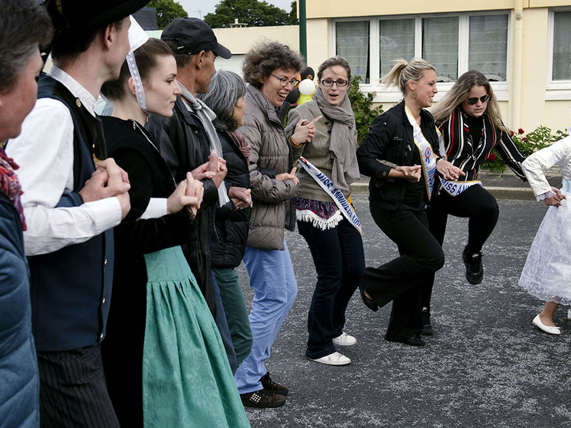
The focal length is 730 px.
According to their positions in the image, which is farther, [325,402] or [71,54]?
[325,402]

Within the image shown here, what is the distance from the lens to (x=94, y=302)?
6.94 feet

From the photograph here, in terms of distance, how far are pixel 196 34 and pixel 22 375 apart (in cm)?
219

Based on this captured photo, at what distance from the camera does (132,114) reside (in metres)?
2.76

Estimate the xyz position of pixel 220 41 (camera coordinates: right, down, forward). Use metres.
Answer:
(-1.88, -5.02, 21.06)

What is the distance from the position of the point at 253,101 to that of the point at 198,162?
1557 mm

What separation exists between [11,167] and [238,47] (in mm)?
19819

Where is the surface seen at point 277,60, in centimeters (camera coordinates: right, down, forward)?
(-6, -99, 467)

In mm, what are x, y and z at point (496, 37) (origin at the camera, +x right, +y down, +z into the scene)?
(4477, -3746, 15618)

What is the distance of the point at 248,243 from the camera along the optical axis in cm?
443

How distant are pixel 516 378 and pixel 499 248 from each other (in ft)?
12.2

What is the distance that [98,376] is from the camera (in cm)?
217

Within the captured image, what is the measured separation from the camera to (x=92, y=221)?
6.48 ft

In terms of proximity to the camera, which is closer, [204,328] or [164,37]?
[204,328]

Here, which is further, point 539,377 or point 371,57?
point 371,57

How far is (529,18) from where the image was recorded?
15.0 meters

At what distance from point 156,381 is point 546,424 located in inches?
101

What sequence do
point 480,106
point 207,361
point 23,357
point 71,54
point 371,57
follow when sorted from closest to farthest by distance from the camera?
point 23,357, point 71,54, point 207,361, point 480,106, point 371,57

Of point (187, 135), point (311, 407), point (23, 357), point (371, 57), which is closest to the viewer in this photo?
point (23, 357)

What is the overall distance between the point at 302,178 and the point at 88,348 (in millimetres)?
3252

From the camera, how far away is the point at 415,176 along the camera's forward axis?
17.2ft

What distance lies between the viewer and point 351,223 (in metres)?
5.14

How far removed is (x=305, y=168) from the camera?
5183 millimetres
